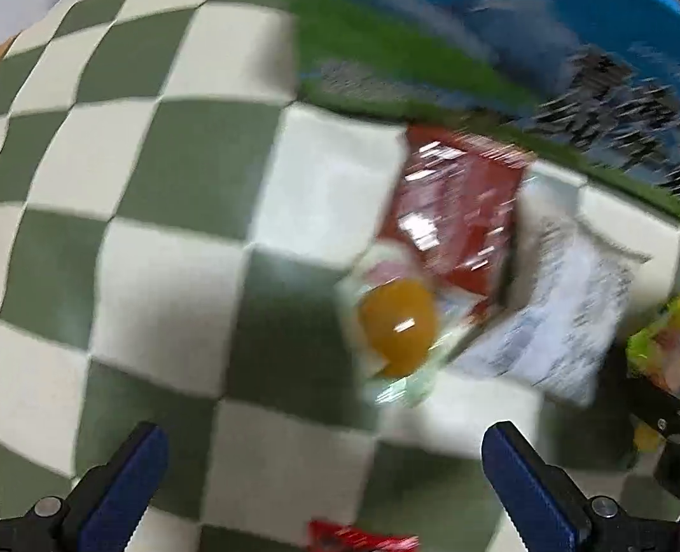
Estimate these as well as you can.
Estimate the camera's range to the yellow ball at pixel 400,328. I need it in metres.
0.166 metres
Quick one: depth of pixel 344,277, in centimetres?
18.1 centimetres
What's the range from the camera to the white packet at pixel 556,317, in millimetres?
159 millimetres
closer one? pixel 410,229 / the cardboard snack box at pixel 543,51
the cardboard snack box at pixel 543,51
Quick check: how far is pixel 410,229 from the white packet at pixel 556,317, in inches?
3.2 inches
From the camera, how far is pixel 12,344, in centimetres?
18.4 centimetres
